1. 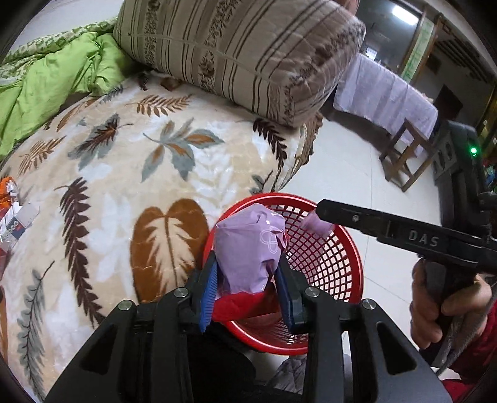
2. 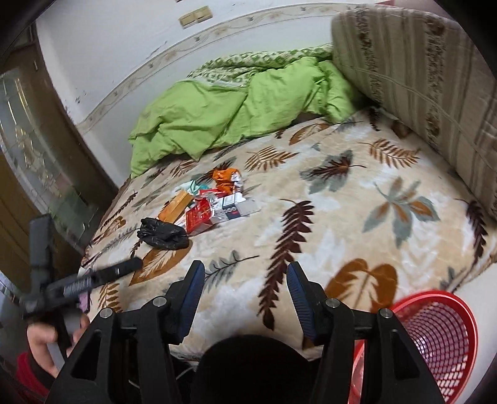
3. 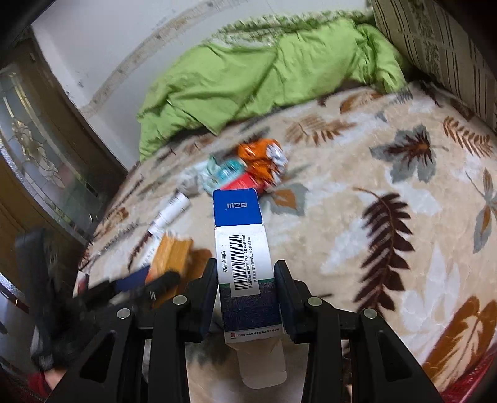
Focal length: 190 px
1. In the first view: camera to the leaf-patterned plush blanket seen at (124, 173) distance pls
~23.8 centimeters
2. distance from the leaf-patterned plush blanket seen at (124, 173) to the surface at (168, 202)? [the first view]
~9.3 centimeters
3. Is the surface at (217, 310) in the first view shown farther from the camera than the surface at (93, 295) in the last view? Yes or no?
No
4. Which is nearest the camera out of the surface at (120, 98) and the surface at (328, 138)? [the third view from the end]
The surface at (120, 98)
